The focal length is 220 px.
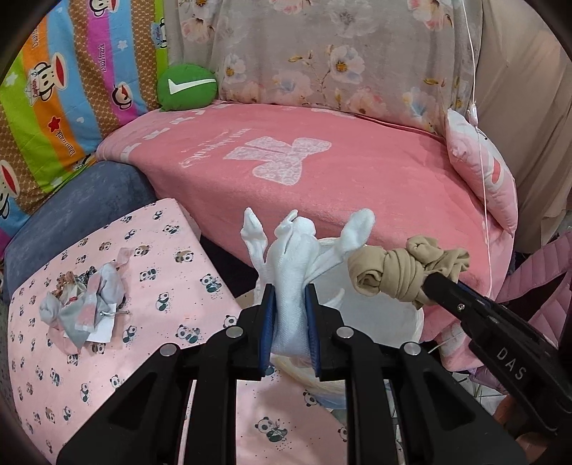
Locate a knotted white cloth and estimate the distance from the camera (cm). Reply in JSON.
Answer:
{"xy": [297, 258], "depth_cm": 11.3}

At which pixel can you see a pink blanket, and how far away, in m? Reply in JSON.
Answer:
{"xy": [322, 172], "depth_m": 0.478}

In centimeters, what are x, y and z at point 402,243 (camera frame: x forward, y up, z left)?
(35.4, -1.6, -19.5)

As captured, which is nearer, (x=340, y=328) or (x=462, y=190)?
(x=340, y=328)

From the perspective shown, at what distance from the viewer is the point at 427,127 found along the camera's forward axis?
2.344ft

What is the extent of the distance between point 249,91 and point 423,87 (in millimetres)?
831

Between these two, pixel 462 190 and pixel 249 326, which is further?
pixel 462 190

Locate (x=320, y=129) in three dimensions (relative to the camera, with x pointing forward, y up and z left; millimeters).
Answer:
(679, 353, -100)

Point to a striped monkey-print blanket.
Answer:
(64, 89)

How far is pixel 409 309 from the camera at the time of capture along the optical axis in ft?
0.966

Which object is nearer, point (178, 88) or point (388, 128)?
point (388, 128)

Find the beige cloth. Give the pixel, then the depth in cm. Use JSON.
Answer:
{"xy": [393, 272], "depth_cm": 14.2}

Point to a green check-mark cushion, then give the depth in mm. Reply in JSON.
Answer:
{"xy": [188, 86], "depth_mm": 882}

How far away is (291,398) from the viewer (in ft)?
0.669

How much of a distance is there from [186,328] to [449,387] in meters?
0.301

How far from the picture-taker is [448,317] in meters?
0.359

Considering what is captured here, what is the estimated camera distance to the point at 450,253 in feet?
0.435

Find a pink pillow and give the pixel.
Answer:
(499, 200)

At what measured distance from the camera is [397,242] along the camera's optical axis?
357 millimetres

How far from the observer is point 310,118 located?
76.7cm

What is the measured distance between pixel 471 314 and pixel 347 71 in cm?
94.1

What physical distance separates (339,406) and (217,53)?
1.397 meters

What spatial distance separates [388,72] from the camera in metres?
0.622
